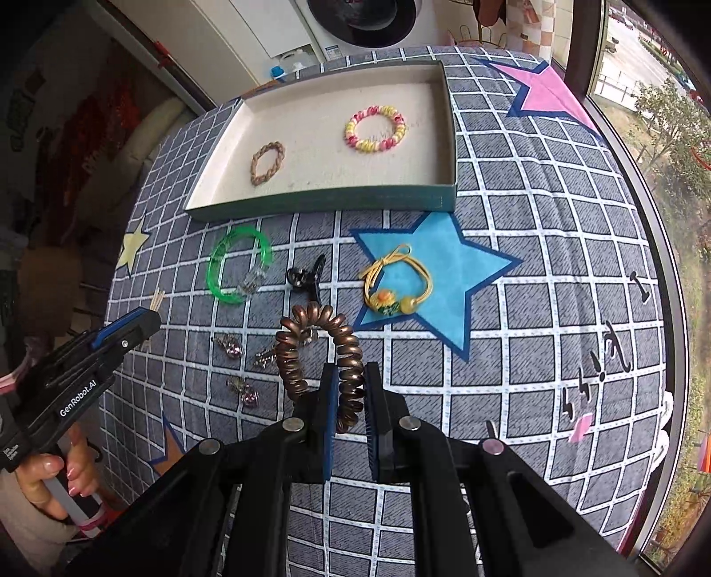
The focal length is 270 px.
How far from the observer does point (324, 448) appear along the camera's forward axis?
0.222ft

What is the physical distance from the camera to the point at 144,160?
2.575 ft

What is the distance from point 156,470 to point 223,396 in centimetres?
18.4

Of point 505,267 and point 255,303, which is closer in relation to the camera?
point 505,267

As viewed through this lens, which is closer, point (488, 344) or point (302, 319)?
point (302, 319)

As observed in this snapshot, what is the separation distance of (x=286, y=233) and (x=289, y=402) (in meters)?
0.150

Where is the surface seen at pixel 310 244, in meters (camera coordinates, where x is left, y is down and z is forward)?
(0.033, -0.051, 0.234)

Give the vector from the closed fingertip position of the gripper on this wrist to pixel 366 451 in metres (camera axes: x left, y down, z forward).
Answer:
(-0.012, 0.072, 0.050)

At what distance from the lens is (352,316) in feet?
0.681

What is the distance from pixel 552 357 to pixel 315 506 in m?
0.217

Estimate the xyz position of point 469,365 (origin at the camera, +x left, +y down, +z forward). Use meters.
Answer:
(-0.084, 0.044, 0.173)

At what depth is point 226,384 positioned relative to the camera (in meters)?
0.229

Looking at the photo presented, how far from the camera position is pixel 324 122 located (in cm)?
26.9

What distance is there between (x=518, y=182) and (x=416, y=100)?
152 mm

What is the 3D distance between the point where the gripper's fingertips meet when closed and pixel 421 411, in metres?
0.078

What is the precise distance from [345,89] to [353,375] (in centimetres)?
35.3

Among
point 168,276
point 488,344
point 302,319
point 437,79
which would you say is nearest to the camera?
point 302,319

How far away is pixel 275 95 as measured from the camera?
0.975 ft

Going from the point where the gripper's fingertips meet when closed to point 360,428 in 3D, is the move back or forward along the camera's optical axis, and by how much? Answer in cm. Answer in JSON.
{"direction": "forward", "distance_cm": 5.5}

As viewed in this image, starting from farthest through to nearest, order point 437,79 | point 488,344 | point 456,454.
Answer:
1. point 437,79
2. point 488,344
3. point 456,454

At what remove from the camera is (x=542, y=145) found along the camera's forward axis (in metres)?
0.186

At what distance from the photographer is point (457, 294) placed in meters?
0.187

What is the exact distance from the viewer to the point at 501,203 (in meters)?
0.190

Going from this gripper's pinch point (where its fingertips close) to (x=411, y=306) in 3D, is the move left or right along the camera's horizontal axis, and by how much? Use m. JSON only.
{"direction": "right", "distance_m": 0.043}

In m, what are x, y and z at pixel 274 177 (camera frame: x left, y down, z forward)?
(0.079, -0.136, 0.267)

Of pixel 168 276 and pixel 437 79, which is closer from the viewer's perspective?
pixel 437 79

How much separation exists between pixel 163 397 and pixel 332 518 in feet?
0.755
